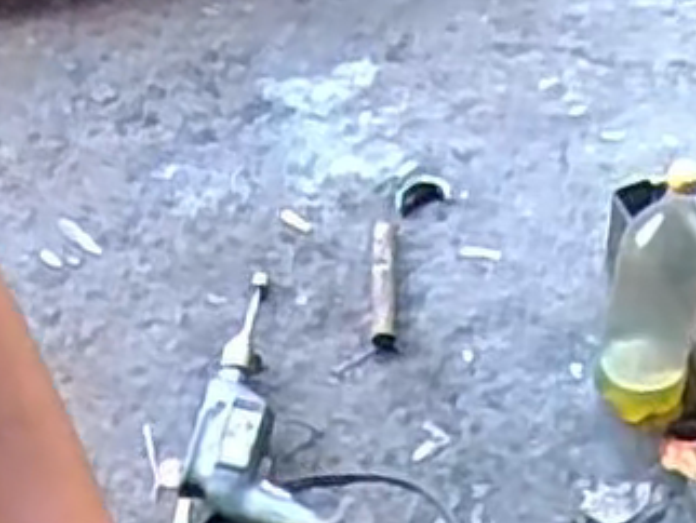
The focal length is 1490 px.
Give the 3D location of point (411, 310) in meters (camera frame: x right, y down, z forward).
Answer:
(0.080, 0.062, 1.871)

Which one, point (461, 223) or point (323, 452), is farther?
point (461, 223)

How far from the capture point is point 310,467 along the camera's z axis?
1703mm

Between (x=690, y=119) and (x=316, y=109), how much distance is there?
54.0 centimetres

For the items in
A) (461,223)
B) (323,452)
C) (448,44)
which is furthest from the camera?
(448,44)

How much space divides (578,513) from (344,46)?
0.932m

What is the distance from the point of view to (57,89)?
2.210 meters

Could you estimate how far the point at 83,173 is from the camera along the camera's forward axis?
2.047 meters

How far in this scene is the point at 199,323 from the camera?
1867mm

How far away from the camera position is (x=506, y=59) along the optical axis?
2.218 metres

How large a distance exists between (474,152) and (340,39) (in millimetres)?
355

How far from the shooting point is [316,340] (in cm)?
186.5

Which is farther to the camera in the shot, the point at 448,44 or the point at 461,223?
the point at 448,44

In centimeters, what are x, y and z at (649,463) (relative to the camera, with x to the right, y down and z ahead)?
(33.7, 22.5, 164.6)

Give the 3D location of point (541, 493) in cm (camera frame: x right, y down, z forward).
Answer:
(21.6, 26.0, 164.9)

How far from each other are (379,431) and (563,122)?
2.023 ft

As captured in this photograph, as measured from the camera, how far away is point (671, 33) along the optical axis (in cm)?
224.8

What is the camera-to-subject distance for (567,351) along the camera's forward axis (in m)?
1.806

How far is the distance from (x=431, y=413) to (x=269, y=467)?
203mm

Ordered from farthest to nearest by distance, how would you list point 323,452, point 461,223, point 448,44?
1. point 448,44
2. point 461,223
3. point 323,452

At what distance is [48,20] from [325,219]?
2.028ft

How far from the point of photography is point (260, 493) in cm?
161.9
